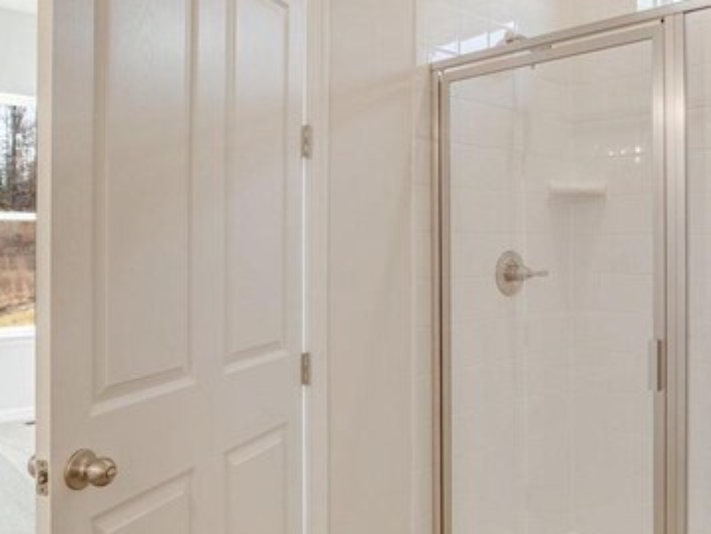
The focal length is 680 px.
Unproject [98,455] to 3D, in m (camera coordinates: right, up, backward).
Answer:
(-0.45, -0.34, -1.28)

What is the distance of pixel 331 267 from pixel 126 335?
77 centimetres

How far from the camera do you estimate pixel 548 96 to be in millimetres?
2402

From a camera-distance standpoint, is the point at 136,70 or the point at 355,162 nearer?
the point at 136,70

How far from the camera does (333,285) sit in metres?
2.03

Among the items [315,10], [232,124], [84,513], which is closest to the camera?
[84,513]

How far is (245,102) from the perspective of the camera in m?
1.71

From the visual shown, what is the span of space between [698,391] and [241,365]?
1613 millimetres

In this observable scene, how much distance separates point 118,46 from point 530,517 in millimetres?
2085

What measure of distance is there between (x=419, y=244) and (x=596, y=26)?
86cm

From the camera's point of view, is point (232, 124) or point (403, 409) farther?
point (403, 409)

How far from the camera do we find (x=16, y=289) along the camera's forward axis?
5.56 meters

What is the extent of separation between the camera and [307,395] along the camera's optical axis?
197 cm

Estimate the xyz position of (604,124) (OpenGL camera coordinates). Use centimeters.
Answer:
(90, 51, -236)

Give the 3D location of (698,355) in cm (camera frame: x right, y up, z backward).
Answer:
(121, -31, -224)

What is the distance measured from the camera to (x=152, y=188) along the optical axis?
143cm

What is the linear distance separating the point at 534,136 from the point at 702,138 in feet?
2.00

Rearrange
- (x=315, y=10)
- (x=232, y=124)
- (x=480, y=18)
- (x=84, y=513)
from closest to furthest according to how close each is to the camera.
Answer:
(x=84, y=513), (x=232, y=124), (x=315, y=10), (x=480, y=18)

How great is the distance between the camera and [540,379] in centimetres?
254

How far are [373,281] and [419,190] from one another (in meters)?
0.37

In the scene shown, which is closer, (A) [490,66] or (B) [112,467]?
(B) [112,467]

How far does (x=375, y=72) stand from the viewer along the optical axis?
216cm

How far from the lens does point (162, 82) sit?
57.1 inches
